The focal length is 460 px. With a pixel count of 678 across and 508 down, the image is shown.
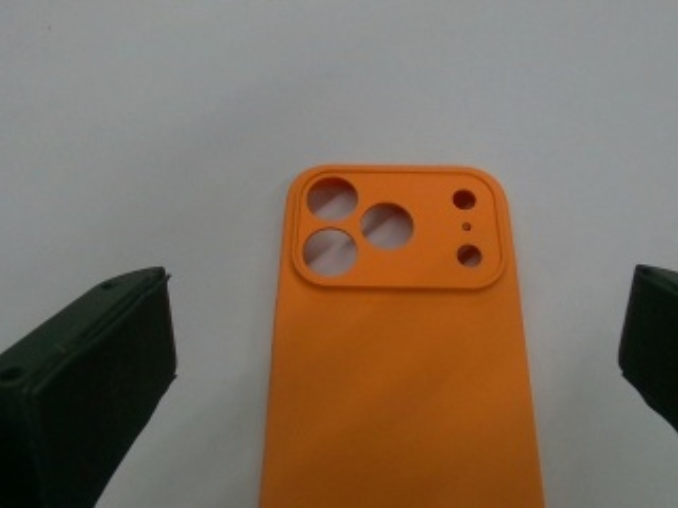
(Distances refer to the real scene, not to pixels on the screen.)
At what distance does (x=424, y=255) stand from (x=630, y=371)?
67mm

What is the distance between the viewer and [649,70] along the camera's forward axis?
0.607 ft

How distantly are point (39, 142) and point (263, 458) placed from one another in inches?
5.81

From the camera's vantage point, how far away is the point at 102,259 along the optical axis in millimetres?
158

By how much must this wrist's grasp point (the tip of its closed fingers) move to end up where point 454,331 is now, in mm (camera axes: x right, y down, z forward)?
(22, 16, 23)

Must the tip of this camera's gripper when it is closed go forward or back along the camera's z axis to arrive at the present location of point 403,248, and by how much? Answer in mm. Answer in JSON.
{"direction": "forward", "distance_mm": 31}

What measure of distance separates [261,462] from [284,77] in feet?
0.472

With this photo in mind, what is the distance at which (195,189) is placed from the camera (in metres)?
0.168

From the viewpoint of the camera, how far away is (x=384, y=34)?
0.643 ft

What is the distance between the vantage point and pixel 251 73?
189 mm

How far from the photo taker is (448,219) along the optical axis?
0.147 metres

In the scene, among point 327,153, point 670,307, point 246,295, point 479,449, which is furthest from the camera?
point 327,153

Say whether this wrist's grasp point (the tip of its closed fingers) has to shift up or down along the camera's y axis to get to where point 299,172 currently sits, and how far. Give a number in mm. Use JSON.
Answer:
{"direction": "up", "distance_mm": 37}

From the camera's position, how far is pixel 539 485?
0.391 ft

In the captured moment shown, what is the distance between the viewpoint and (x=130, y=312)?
2.97 inches

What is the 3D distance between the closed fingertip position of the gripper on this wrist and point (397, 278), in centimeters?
2.8

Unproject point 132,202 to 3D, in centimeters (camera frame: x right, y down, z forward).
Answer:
(-7.5, -1.9, 16.6)

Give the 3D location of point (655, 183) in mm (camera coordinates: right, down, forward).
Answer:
(116, -26, 164)

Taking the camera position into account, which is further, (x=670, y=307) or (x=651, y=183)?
(x=651, y=183)

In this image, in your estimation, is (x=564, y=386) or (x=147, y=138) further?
(x=147, y=138)

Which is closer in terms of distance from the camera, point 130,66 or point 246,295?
point 246,295

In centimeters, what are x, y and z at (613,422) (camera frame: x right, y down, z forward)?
(8.1, 5.0, 13.3)

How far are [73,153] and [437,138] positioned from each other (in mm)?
139

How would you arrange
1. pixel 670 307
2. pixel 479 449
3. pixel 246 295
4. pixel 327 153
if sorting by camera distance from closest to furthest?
1. pixel 670 307
2. pixel 479 449
3. pixel 246 295
4. pixel 327 153

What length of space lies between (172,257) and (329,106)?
8.3 centimetres

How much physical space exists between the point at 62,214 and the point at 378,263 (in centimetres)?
11.5

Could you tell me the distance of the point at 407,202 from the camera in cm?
15.0
